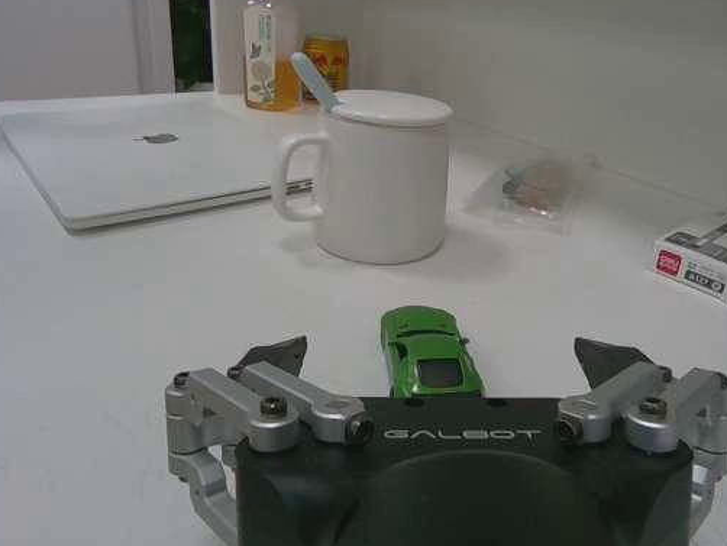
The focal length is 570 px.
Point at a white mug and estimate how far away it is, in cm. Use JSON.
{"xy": [378, 206], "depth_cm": 34.9}
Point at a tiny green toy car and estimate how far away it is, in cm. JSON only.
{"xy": [429, 362], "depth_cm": 23.6}
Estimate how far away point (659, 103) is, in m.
0.551
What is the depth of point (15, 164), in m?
0.488
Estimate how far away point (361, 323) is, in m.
0.302
